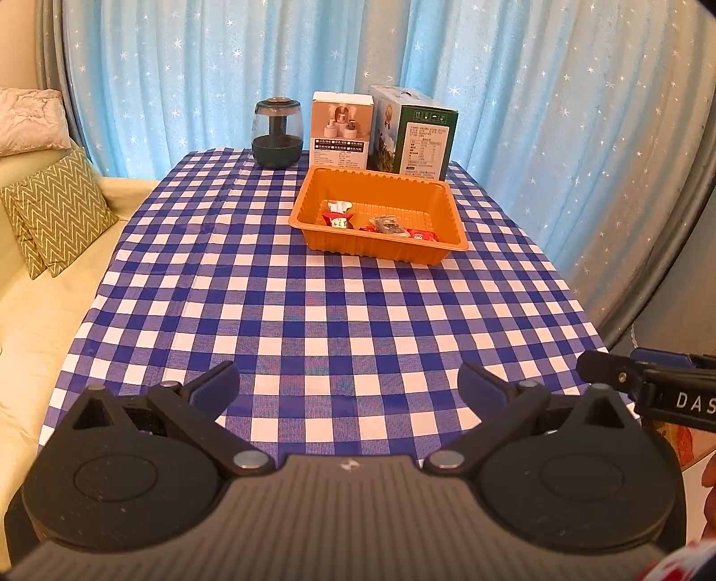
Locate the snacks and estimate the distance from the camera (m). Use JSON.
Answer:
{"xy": [378, 223], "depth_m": 0.571}

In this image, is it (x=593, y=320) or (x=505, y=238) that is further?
(x=593, y=320)

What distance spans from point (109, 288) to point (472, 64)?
3.254 ft

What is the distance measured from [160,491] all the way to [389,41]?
94.6cm

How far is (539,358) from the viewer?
1.338 feet

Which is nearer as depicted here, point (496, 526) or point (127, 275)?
point (496, 526)

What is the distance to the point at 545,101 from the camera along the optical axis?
0.771m

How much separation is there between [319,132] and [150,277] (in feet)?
1.540

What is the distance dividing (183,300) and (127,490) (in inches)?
17.01

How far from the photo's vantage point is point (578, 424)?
0.062 m

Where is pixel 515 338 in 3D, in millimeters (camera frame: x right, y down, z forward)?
(242, 81, 436)

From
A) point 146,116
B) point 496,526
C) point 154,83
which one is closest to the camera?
point 496,526

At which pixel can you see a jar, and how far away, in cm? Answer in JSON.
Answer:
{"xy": [276, 134], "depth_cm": 71.9}

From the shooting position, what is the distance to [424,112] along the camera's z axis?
0.591 m

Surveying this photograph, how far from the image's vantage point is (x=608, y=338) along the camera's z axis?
3.789 feet

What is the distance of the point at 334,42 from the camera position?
83.0 cm

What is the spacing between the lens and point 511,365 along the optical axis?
399 millimetres

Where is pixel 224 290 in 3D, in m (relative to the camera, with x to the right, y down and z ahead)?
(-0.177, 0.012, 0.454)

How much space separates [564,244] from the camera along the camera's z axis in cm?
108.7

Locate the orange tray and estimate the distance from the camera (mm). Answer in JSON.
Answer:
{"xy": [312, 237], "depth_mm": 510}
